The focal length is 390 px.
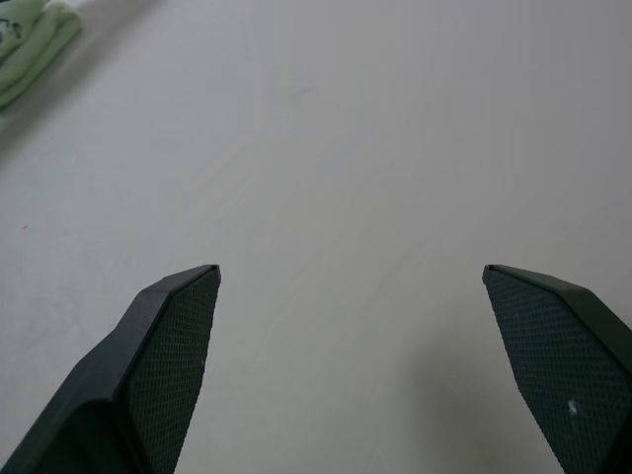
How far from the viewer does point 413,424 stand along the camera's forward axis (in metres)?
0.116

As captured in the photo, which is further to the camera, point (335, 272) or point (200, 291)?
point (335, 272)

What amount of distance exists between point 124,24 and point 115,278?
31.9cm

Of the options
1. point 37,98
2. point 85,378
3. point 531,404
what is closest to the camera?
point 85,378

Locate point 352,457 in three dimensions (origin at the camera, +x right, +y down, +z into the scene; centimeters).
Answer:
(1.2, 6.6, 11.5)

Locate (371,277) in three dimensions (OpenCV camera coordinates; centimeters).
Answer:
(2.4, 1.7, 15.6)

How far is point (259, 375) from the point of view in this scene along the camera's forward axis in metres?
0.135

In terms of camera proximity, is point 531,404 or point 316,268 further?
point 316,268

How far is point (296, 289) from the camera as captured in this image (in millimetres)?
161

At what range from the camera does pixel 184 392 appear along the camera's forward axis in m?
0.074

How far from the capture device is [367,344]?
0.458 ft

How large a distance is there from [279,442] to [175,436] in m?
0.059

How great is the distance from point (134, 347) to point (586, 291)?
0.082m

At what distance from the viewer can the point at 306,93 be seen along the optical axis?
236 millimetres

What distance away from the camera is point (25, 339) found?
0.619ft

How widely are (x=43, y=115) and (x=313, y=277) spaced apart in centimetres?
31.8

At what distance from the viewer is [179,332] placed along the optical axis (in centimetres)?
7.3

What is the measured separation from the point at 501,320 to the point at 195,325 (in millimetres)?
72

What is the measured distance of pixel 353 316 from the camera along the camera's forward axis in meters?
0.149

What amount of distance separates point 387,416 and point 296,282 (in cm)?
6.3

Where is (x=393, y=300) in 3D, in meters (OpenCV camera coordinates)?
(0.031, 0.024, 0.147)

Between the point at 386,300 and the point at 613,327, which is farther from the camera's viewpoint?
the point at 386,300

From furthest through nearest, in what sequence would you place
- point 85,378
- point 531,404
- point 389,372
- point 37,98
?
point 37,98, point 389,372, point 531,404, point 85,378
